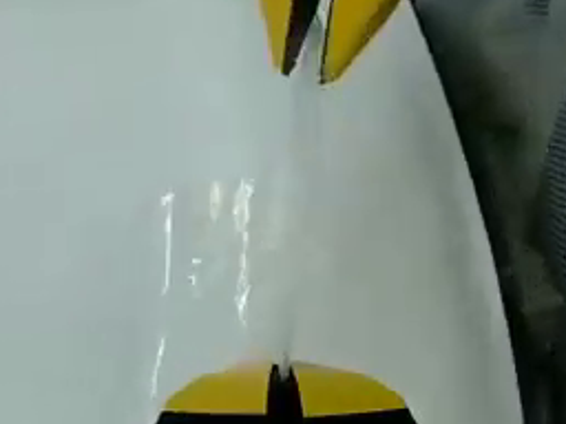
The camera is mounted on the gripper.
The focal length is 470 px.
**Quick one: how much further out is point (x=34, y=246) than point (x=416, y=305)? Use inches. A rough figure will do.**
approx. 4 inches

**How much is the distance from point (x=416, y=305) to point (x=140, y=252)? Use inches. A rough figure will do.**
approx. 7 inches

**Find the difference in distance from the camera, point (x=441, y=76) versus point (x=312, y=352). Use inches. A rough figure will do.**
approx. 3 inches

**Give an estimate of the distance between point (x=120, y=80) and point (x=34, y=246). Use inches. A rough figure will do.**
approx. 7 inches

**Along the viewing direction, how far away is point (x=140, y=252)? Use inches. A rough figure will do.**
approx. 12 inches

